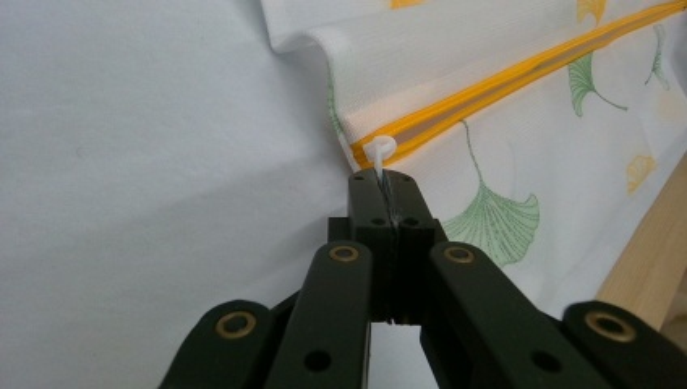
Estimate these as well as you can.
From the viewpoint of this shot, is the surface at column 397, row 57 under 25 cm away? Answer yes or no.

yes

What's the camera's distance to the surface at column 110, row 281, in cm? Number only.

10.0

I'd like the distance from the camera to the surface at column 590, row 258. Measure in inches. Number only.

8.2

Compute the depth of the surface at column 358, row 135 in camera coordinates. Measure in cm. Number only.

12.8

